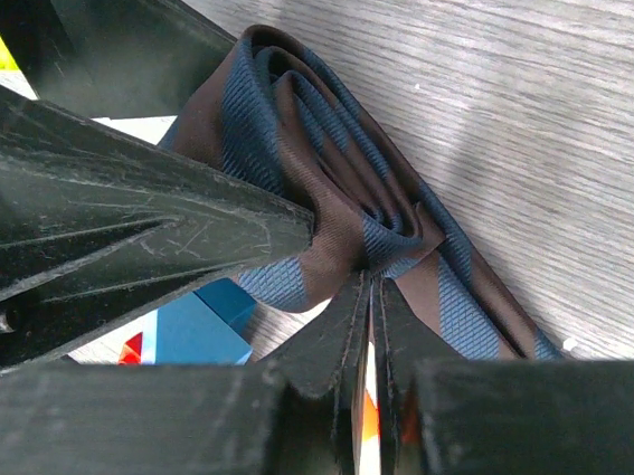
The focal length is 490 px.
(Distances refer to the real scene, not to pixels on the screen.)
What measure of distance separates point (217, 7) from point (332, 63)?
0.172 feet

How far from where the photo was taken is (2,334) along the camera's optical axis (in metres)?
0.120

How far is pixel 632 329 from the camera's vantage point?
0.134 metres

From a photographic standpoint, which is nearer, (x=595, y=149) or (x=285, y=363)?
(x=285, y=363)

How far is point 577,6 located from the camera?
11.5 cm

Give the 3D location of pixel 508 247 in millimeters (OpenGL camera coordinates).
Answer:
(61, -3, -148)

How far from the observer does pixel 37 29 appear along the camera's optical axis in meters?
0.146

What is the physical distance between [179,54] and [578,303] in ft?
0.480

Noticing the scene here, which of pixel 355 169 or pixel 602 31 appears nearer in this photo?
pixel 602 31

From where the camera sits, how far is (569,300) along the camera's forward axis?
0.143m

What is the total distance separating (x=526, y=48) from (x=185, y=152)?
100mm

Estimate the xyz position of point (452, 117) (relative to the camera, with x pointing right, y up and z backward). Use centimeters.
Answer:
(4.2, 3.7, -14.5)

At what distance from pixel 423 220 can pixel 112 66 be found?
0.353 feet

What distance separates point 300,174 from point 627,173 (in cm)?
8.9

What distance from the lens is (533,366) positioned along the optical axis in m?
0.033

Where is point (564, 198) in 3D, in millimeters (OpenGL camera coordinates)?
(72, 11, -133)

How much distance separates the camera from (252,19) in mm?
174

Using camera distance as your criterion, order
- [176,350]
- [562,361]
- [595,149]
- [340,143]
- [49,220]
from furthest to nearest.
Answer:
1. [176,350]
2. [340,143]
3. [595,149]
4. [49,220]
5. [562,361]

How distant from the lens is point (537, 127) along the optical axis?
131mm

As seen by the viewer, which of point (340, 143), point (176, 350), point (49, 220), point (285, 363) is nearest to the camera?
point (285, 363)

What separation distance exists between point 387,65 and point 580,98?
0.194ft

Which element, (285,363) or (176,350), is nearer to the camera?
(285,363)

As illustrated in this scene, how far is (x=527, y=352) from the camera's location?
150 mm
